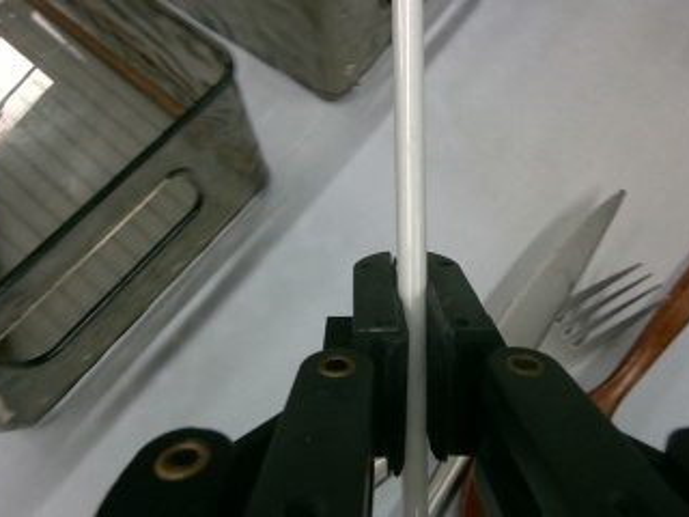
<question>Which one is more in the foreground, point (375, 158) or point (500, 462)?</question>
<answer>point (500, 462)</answer>
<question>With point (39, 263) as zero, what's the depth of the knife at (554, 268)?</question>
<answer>62 millimeters</answer>
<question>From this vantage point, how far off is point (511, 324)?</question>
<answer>189 millimeters</answer>
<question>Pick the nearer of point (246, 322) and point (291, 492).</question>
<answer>point (291, 492)</answer>
